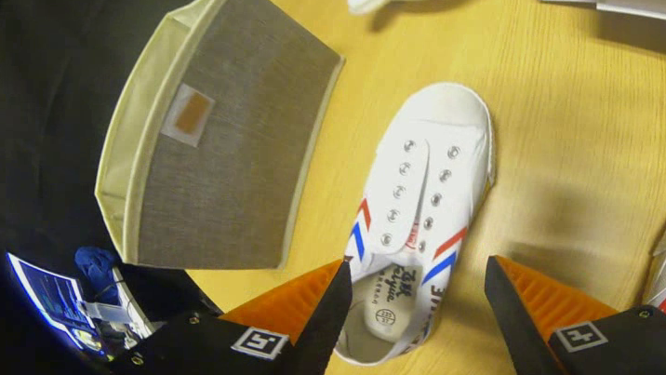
Operator: Which is more close to camera, the wooden table near (593, 103) or the spot at (366, 87)?
Robot: wooden table near (593, 103)
Operator: which of the spot at (515, 289) and the grey fabric storage box near (221, 145) does the camera see from farther away
Robot: grey fabric storage box near (221, 145)
Operator: Work out which of the spot at (468, 312) and the spot at (255, 113) is closer to the camera.
Robot: spot at (468, 312)
Operator: Who is nearer to the camera, the spot at (498, 29) or the spot at (651, 244)?
Robot: spot at (651, 244)
Operator: Need depth of the spot at (328, 205) from the camera. Answer in centimetres. Number only.
Robot: 29.0
Operator: Work out how far the spot at (515, 289) is from the grey fabric storage box near (221, 145). Answer in centimetres. Number only.
Robot: 22.6
